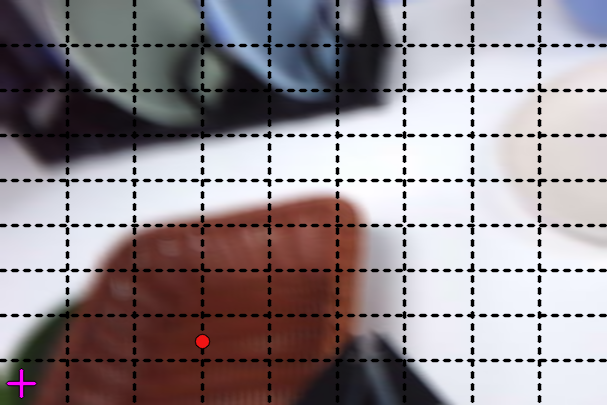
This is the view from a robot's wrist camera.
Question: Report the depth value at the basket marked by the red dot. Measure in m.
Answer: 0.42

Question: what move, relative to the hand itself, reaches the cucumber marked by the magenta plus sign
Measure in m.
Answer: left 0.22, down 0.15 and forward 0.20

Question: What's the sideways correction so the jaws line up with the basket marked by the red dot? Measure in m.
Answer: left 0.12

